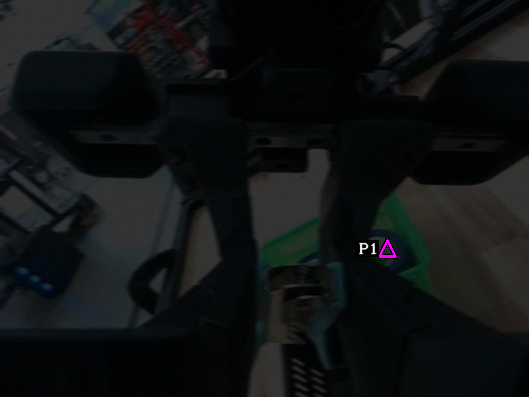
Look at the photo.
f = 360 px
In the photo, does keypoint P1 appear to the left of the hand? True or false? false
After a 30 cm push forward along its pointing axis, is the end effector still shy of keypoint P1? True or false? false
